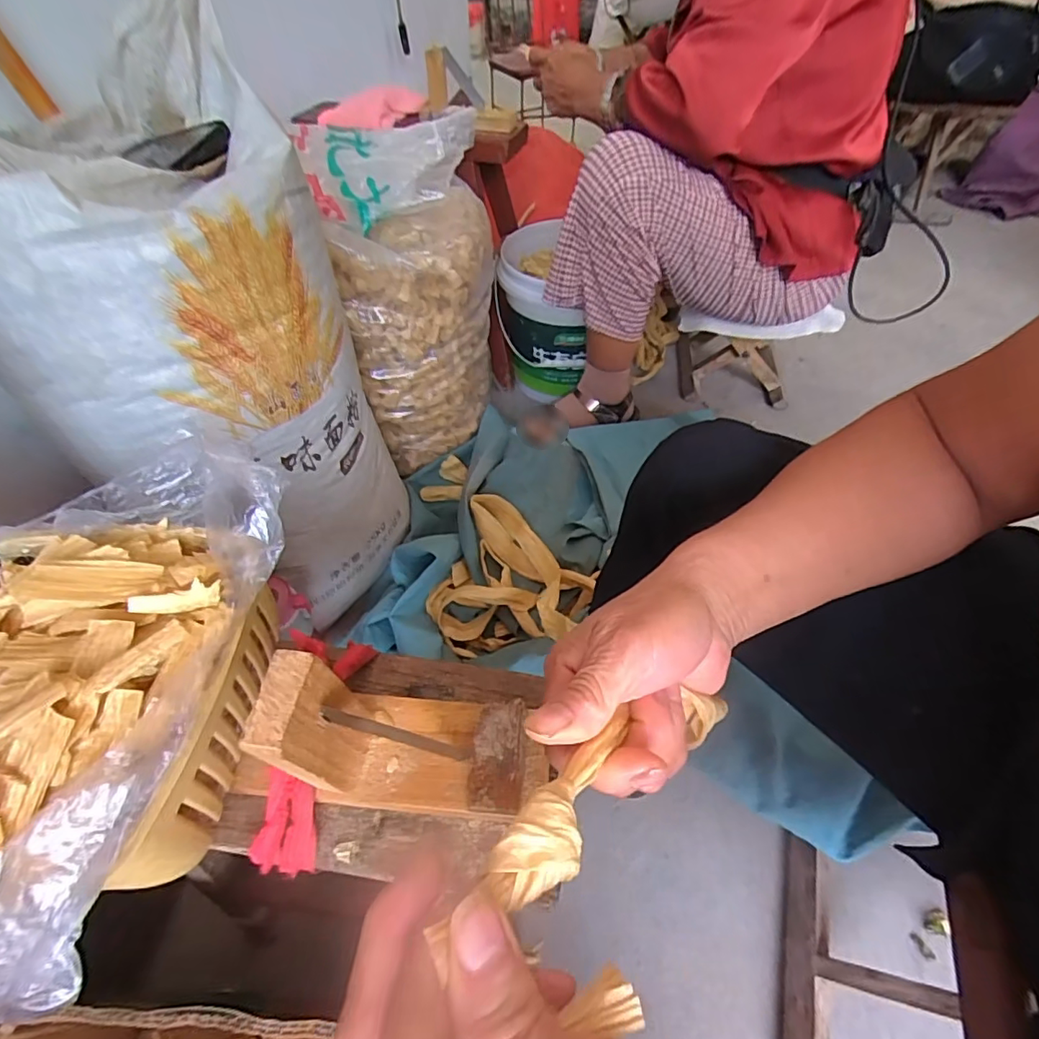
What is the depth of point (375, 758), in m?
0.241
